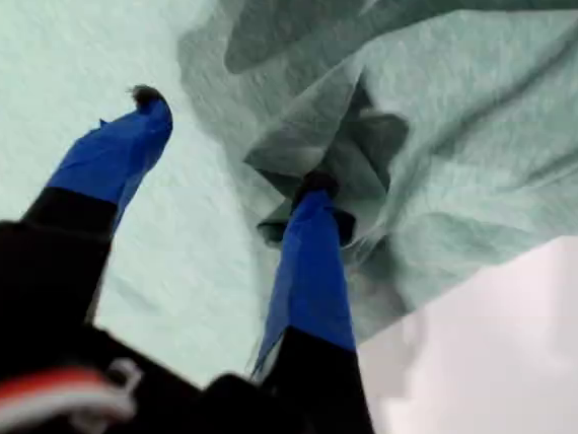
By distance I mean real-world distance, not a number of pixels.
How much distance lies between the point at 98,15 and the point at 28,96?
58 mm

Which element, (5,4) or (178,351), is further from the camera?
(178,351)

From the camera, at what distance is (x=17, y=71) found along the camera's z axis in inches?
8.63

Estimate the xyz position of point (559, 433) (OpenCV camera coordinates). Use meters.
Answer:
(0.132, 0.106, 0.244)

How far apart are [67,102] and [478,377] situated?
227mm

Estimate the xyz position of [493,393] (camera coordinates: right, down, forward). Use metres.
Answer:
(0.099, 0.085, 0.241)

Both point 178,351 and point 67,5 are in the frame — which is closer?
point 67,5

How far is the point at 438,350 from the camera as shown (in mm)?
235

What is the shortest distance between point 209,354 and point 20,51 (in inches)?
7.21

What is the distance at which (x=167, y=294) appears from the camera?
273mm

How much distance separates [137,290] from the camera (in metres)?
0.28

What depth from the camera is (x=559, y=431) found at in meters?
0.24

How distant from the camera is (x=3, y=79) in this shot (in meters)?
0.22

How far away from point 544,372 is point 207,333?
171 mm

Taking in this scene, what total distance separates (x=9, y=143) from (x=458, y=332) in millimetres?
230

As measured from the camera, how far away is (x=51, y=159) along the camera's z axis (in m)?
0.24

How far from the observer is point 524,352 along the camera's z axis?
8.76 inches

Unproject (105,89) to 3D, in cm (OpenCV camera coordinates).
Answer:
(-7.7, -5.4, 21.2)

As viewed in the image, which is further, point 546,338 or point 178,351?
point 178,351

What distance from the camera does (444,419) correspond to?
0.856ft

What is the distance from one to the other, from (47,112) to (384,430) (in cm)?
24.1
